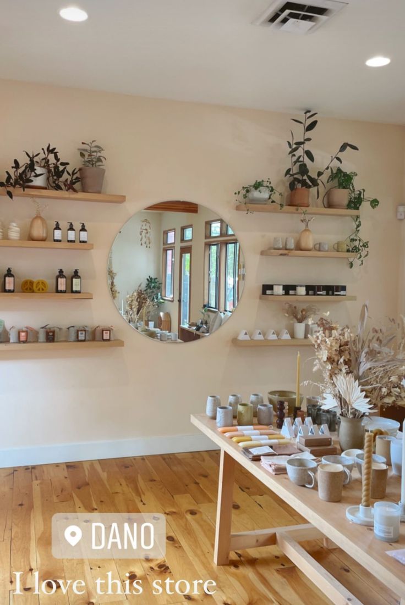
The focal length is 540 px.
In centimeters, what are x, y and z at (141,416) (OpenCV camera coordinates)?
(-47, 88, 410)

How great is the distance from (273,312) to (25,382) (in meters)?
1.97

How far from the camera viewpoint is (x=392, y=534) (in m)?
1.49

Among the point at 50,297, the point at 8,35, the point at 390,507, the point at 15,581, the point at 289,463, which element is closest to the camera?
the point at 390,507

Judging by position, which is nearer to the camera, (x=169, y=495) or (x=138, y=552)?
(x=138, y=552)

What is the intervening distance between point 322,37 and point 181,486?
111 inches

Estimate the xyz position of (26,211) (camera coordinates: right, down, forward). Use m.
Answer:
(-1.22, -0.64, 3.73)

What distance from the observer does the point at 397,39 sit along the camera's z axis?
290cm

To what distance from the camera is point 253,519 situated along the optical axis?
304 cm

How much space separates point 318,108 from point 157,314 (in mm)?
2017

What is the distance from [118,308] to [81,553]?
5.87ft

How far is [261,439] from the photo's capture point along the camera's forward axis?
2225 mm

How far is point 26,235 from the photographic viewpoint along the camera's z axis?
3723 millimetres

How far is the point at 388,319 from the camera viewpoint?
185 inches

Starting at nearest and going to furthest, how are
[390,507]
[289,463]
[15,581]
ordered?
[390,507] < [289,463] < [15,581]

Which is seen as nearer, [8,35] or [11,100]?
[8,35]

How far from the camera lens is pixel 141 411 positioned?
4.10m

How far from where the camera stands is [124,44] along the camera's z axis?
10.0ft

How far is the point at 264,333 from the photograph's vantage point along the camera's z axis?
170 inches

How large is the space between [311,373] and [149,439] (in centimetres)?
146

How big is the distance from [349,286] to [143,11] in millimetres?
2780

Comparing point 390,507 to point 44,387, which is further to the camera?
point 44,387

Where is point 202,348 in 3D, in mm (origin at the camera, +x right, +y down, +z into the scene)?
(-2, 364, 4215)
